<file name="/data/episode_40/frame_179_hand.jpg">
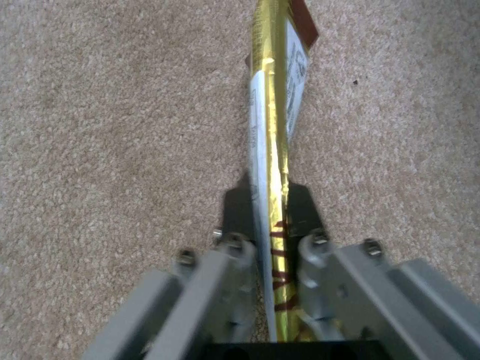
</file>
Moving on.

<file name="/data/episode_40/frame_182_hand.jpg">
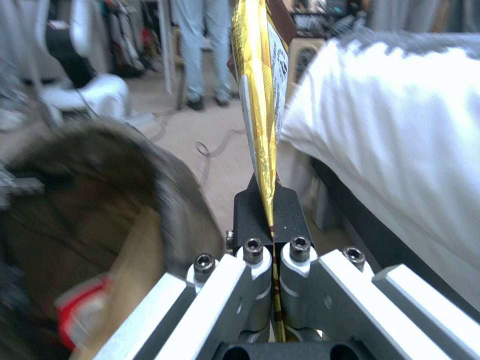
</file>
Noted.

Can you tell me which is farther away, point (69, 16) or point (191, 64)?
point (191, 64)
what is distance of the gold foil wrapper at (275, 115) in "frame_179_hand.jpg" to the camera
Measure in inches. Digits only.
4.4
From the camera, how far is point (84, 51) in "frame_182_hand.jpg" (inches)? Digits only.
59.4
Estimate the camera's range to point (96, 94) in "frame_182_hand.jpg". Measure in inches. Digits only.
63.2
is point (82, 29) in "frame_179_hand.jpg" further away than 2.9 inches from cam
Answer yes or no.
yes
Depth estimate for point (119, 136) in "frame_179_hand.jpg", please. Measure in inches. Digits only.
5.4
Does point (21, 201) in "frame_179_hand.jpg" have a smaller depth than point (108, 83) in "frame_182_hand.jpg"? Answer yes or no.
yes
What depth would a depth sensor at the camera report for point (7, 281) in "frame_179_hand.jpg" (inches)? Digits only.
4.9
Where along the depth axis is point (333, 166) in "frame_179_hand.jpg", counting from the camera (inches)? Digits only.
5.6
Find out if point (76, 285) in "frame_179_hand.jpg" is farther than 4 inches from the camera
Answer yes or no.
yes
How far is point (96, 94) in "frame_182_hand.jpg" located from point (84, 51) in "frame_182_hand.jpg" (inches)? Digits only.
8.0
